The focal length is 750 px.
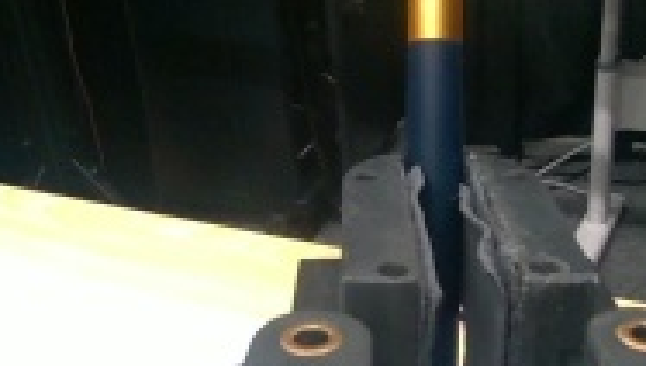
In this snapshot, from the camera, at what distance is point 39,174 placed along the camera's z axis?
1.52 meters

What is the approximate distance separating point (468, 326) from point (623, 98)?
5.179 feet

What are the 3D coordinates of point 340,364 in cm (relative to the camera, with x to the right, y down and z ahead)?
(0.2, 1.6, 6.7)

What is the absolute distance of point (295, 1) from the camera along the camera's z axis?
1568mm

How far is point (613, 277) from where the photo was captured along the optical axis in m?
1.51

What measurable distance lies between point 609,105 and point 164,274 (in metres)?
1.30

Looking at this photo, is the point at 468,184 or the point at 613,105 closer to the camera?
the point at 468,184

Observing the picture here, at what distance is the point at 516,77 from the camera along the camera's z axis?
1.95 m

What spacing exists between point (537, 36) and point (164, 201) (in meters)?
1.04

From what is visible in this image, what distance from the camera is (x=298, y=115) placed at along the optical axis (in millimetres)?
1660

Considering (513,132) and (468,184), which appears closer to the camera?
(468,184)

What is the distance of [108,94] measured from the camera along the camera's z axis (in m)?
1.49

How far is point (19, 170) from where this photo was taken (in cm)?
155.6

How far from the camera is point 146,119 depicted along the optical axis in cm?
148.9

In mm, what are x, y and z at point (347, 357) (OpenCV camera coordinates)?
(2, 16, 68)

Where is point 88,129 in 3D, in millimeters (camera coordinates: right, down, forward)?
(-467, -108, 1537)

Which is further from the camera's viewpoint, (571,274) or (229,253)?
(229,253)

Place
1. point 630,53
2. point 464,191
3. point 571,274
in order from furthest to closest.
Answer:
point 630,53 → point 464,191 → point 571,274

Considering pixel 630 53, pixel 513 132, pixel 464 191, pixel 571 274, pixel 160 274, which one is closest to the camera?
pixel 571 274

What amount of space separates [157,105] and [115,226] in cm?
103.3

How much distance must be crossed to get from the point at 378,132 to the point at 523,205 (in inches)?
68.50

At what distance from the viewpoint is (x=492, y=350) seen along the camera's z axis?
8.2cm
